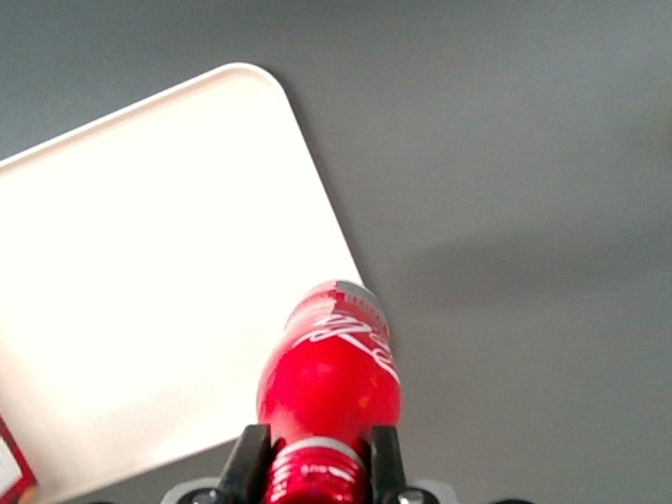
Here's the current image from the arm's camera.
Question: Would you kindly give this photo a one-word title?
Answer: Grasp

Question: Would you say the bottle at (x=325, y=388) or the tray at (x=125, y=307) is farther from the camera?
Answer: the tray

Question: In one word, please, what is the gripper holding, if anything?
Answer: Bottle

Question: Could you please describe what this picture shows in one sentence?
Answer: A gripper holds a red bottle with white script lettering over a grey surface, next to a pale tray with a rounded corner and a partly visible red item at the left edge.

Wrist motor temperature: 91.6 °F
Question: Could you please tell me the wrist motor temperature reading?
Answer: 91.6 °F

